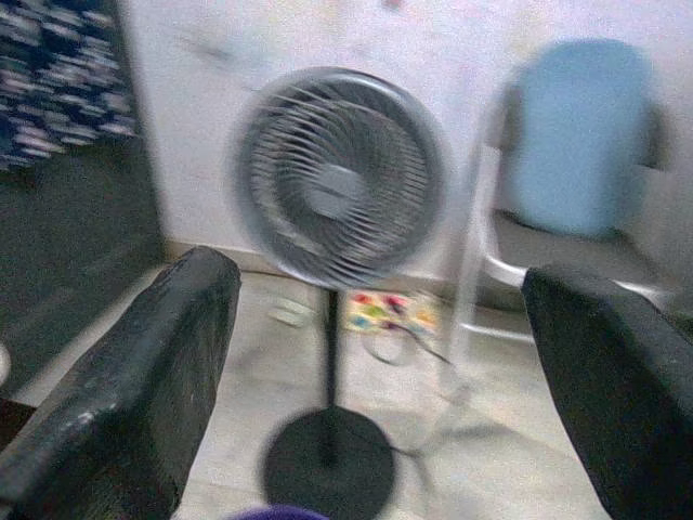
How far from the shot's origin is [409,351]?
1.23 metres

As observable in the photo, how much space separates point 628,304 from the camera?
2.89 inches

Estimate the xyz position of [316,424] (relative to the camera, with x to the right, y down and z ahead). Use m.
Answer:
(-0.066, 0.372, 0.991)

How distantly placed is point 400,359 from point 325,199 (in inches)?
30.91

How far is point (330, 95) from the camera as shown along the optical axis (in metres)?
0.48

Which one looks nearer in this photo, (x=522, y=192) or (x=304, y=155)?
(x=304, y=155)

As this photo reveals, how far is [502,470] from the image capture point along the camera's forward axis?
0.92 metres

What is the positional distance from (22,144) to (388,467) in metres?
1.01

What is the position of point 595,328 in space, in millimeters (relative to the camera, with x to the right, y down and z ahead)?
(42, 12, 74)

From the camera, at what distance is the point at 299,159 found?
511 millimetres

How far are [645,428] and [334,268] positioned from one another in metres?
0.50

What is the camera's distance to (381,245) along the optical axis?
1.768 feet

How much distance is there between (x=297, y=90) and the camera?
484mm

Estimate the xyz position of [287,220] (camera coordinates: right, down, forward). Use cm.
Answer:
(-7.2, -4.6, 54.2)

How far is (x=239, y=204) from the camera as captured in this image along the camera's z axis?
533mm

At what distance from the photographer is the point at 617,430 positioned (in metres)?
0.07

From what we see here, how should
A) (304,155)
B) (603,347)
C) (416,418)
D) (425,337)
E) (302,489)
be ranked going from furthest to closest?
(425,337), (416,418), (302,489), (304,155), (603,347)

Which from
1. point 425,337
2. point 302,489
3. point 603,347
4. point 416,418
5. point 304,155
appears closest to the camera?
point 603,347

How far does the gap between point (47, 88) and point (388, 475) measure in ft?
3.61

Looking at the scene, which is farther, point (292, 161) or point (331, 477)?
point (331, 477)

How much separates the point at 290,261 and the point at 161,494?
494 mm

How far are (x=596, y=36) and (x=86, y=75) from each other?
120.8 centimetres

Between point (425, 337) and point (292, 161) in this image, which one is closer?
point (292, 161)
